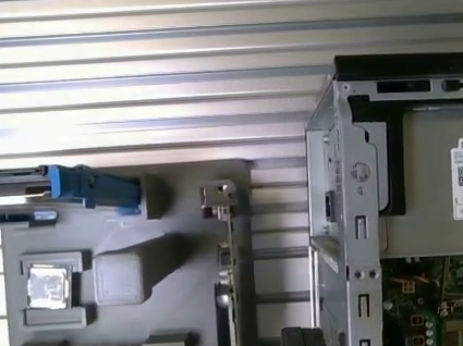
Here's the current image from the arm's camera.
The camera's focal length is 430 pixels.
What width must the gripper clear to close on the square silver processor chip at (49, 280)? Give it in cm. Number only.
3.6
